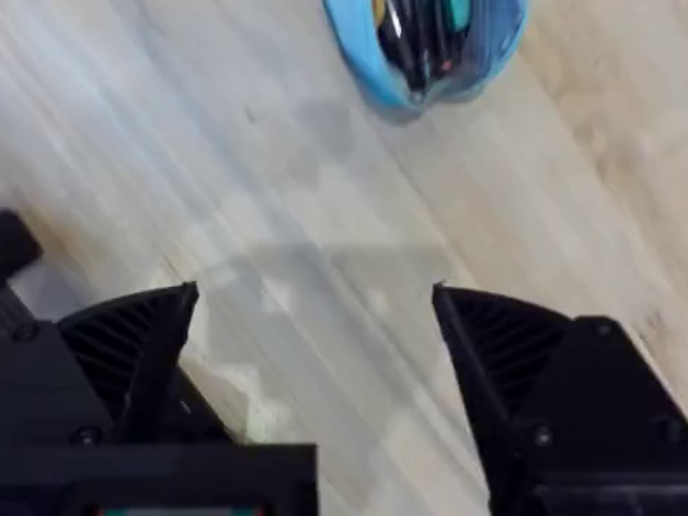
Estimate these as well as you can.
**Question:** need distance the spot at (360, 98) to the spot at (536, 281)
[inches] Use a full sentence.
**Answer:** Measured in 3D, the distance from the spot at (360, 98) to the spot at (536, 281) is 8.5 inches.

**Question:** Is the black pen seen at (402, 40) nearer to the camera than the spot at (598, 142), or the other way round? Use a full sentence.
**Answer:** Looking at the spot at (598, 142) and the black pen seen at (402, 40), the camera sits closer to the black pen seen at (402, 40).

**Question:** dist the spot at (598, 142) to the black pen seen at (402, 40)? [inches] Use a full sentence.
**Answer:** The distance separating the spot at (598, 142) and the black pen seen at (402, 40) is roughly 7.6 inches.

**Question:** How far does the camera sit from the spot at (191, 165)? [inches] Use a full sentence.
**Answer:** The spot at (191, 165) lies at roughly 16.3 inches from the camera.

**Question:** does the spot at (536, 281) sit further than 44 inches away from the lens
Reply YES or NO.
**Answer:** NO

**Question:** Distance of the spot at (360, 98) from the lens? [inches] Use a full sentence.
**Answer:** The depth at the spot at (360, 98) is 16.7 inches.

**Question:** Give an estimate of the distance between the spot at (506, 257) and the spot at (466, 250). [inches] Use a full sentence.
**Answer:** The estimated distance from the spot at (466, 250) to the spot at (506, 257) is 1.4 inches.

